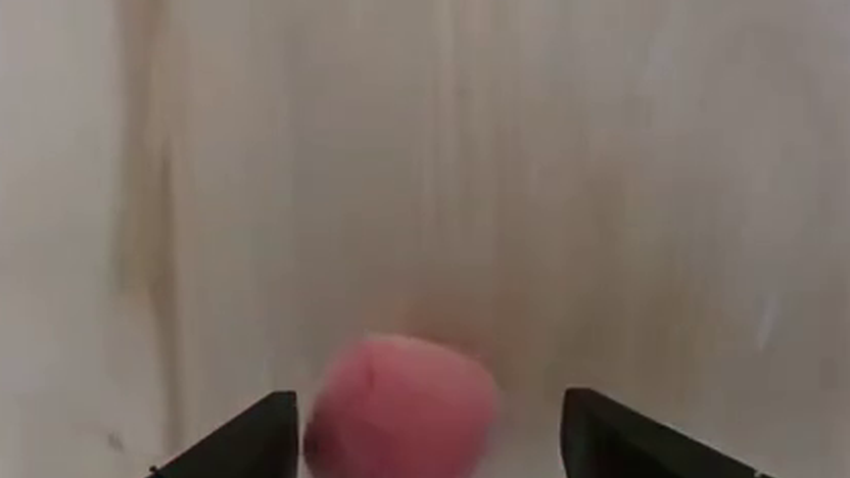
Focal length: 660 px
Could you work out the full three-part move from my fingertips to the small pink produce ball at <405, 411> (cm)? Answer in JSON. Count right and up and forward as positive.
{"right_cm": -0.4, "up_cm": 0.1, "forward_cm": 0.0}
